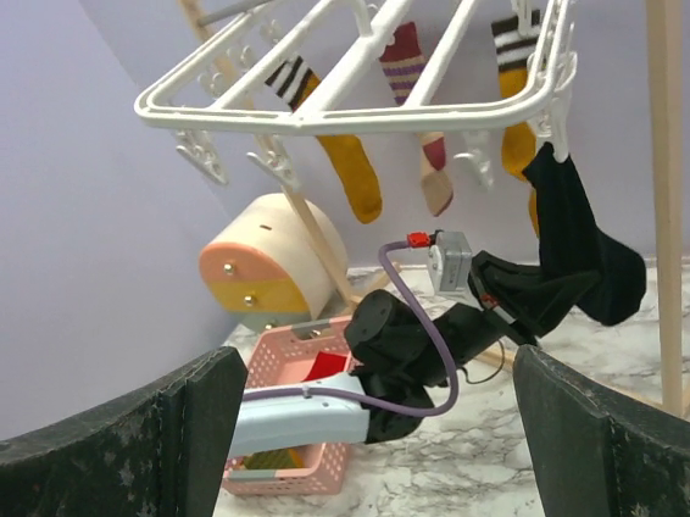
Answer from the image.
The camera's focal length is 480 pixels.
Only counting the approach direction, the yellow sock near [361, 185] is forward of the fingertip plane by 240 millimetres.
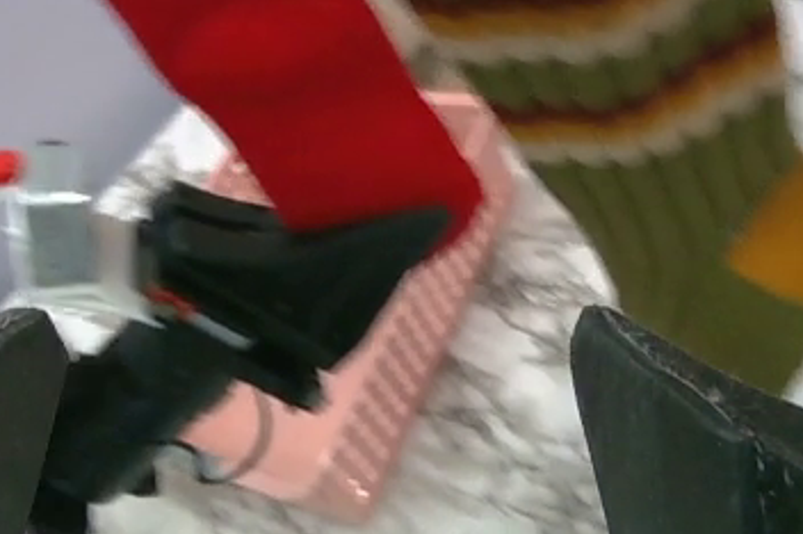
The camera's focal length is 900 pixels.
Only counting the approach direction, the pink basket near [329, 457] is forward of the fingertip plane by 135 millimetres.
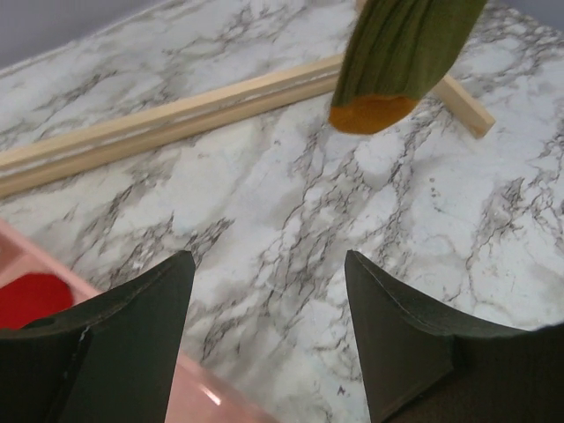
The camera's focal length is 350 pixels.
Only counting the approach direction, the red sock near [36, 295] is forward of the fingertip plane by 40 millimetres.
